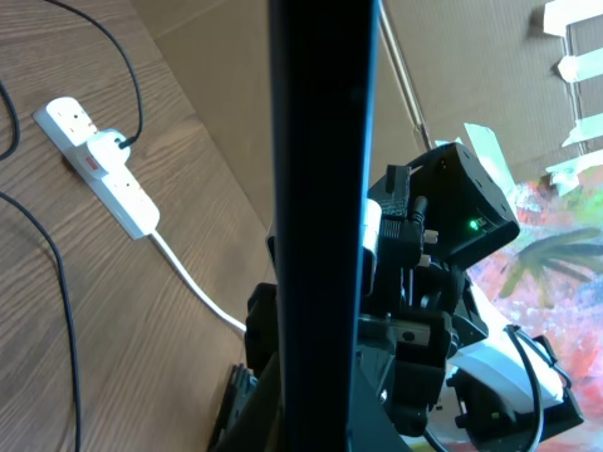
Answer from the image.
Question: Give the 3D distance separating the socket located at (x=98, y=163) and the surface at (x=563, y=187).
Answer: 94.1cm

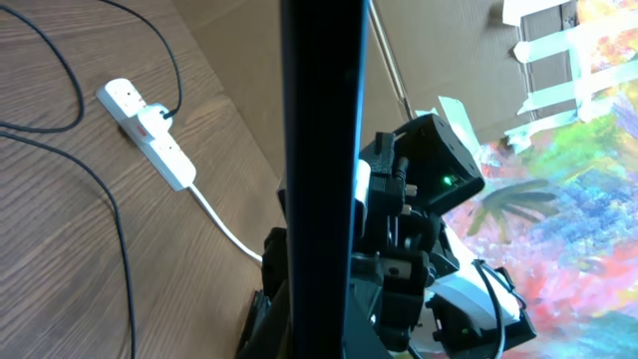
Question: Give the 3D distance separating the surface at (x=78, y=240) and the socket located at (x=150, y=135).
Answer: 18.5cm

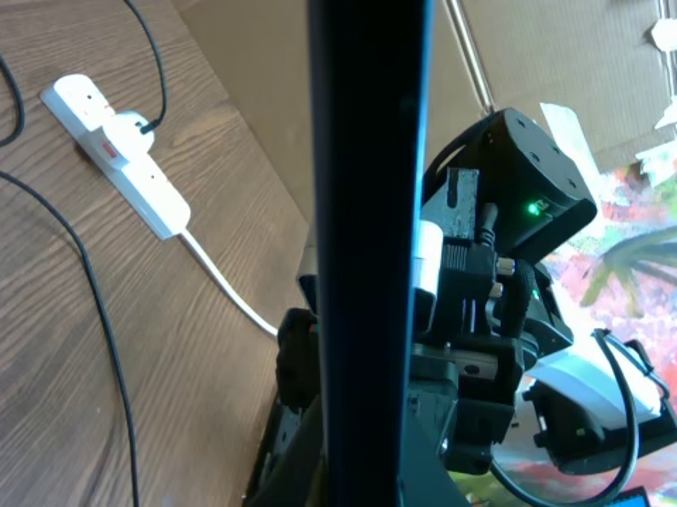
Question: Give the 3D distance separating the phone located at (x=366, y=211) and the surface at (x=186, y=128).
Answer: 73.5cm

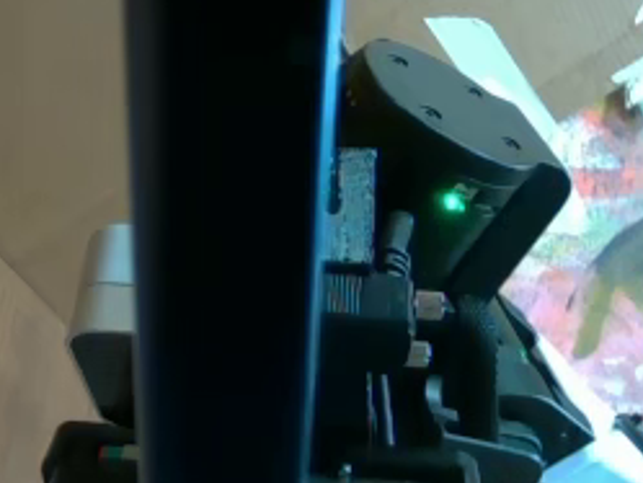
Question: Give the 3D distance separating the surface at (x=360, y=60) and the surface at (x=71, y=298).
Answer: 78.6cm

